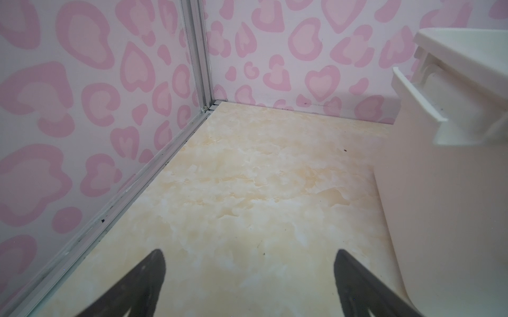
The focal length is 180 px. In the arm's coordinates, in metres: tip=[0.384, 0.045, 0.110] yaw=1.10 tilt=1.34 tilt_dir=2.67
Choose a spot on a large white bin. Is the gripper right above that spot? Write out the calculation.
Large white bin: pixel (440, 164)
Going straight down, the gripper lands at: (245, 312)
Offset right in the image ≈ 0.148 m
Offset up in the image ≈ 0.060 m
Image right, in the arm's axes = (cos(yaw), sin(yaw)) = (cos(1.10), sin(1.10)) = (0.454, 0.891)
Image up, in the arm's axes = (-sin(yaw), cos(yaw)) = (-0.891, 0.454)
Move = offset right · image right + offset up · image up = 0.148 · (0.454, 0.891) + 0.060 · (-0.891, 0.454) = (0.014, 0.159) m
Goal = tip + move = (0.384, 0.045) + (0.014, 0.159) = (0.398, 0.204) m
Distance to move = √(0.014² + 0.159²) = 0.160 m
Lined up (within 0.02 m)? 0.160 ≥ 0.02, so no
